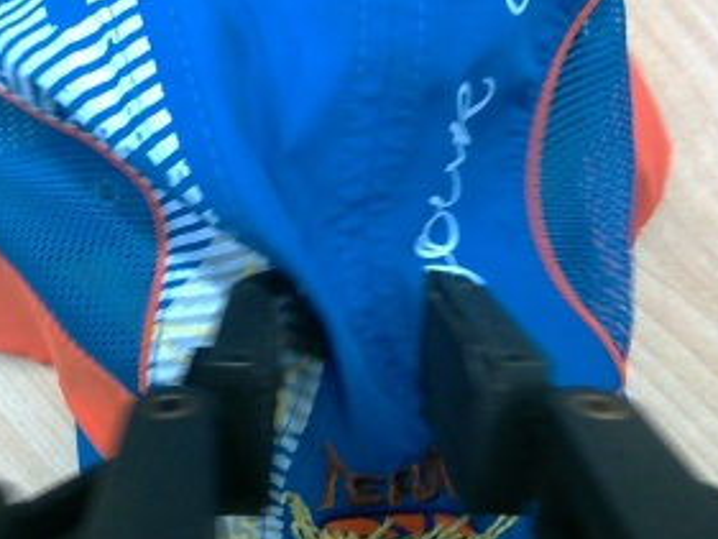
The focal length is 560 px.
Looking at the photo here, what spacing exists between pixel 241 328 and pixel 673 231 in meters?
0.16

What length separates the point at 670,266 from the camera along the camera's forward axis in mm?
184

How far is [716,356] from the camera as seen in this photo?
0.597ft

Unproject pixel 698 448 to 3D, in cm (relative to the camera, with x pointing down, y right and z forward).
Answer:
(5.4, 10.2, 17.6)

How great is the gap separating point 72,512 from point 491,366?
55 millimetres

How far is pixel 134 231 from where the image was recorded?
9.8 cm

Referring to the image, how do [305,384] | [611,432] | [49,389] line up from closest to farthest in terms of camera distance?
[611,432]
[305,384]
[49,389]

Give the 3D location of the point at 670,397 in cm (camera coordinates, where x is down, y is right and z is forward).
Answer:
(3.9, 9.4, 17.7)

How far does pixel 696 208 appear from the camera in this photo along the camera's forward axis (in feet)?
0.62

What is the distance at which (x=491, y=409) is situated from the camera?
2.86 inches

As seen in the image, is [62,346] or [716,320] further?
[716,320]

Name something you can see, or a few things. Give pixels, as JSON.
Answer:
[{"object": "blue-and-orange mesh cap", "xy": [277, 141]}]

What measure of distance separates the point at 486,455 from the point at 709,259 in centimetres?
14.9

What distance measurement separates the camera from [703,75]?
0.20 metres

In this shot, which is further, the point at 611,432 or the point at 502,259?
the point at 502,259

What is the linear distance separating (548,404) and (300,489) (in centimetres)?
4.4

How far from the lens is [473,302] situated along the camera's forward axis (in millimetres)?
91

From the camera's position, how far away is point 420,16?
0.282 ft
